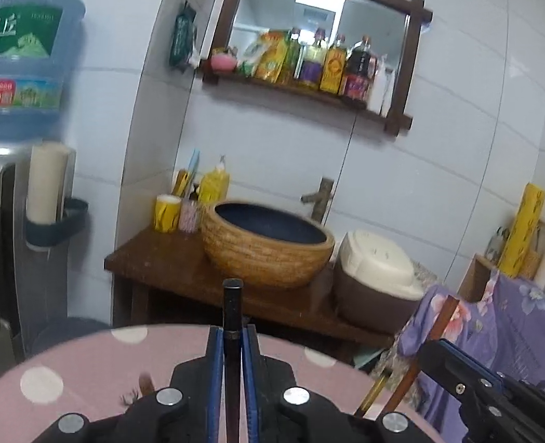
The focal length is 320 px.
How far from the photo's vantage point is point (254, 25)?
3.338 ft

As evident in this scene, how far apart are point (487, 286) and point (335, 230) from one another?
2.106ft

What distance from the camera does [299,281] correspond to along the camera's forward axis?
0.83m

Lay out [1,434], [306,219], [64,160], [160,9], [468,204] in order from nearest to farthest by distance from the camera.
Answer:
[1,434] → [64,160] → [160,9] → [306,219] → [468,204]

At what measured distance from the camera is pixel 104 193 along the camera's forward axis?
2.523 feet

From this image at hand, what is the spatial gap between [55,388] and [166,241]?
647mm

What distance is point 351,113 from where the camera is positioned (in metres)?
1.08

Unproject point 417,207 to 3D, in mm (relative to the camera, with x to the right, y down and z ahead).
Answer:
(569, -63, 1159)

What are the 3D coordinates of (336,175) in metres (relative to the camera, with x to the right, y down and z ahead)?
(0.234, -0.168, 1.143)

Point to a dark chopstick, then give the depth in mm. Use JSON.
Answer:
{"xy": [232, 373], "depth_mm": 112}

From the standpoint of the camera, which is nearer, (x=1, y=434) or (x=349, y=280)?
(x=1, y=434)

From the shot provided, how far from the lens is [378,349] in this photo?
796mm

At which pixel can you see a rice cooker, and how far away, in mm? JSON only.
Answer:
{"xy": [377, 279], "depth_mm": 706}

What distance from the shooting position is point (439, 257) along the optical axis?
1.21 metres

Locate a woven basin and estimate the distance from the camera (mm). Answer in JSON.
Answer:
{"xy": [267, 243], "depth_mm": 753}

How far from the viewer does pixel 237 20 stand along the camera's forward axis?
101.4 cm

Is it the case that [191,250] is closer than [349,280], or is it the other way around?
[349,280]

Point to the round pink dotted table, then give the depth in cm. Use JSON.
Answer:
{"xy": [66, 373], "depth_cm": 36.5}

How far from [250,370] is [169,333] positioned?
1.697 feet

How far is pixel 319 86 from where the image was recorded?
990 mm

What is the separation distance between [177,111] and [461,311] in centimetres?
108.2
